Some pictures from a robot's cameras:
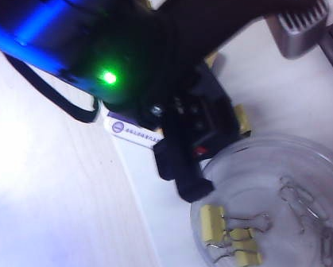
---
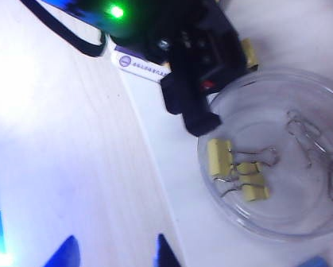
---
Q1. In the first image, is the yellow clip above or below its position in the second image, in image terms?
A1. Below.

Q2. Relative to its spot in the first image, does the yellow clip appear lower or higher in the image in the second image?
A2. Higher.

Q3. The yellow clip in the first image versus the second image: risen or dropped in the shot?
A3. Dropped.

